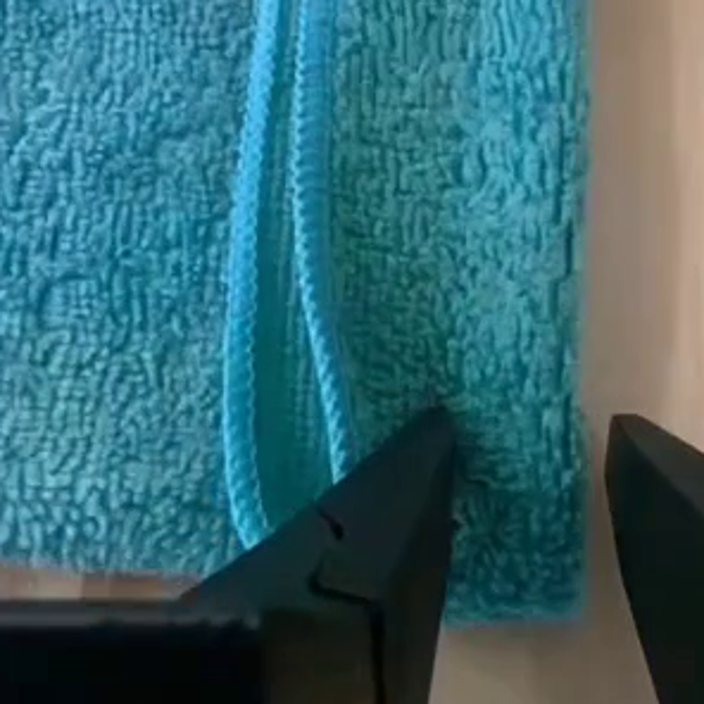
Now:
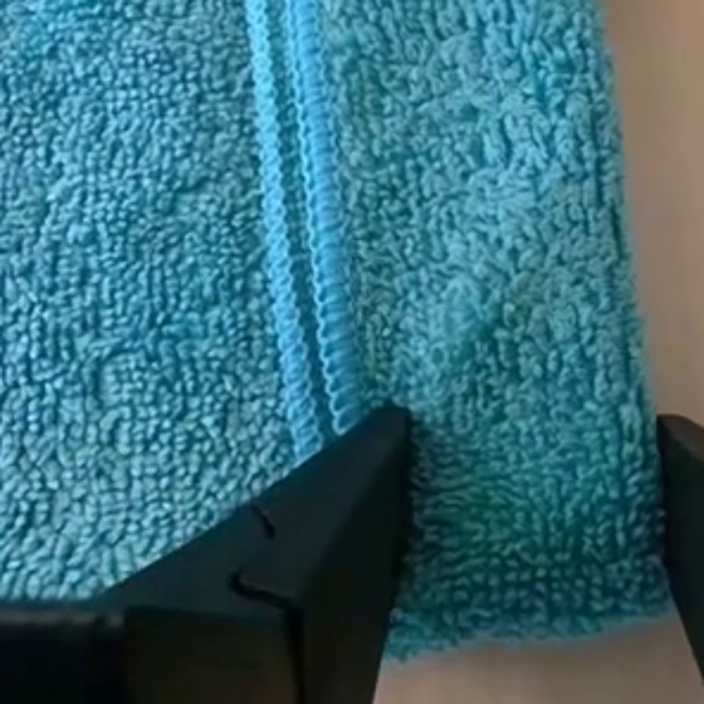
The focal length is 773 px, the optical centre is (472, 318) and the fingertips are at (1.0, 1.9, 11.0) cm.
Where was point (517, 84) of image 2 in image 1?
[498, 111]
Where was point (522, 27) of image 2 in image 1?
[510, 58]
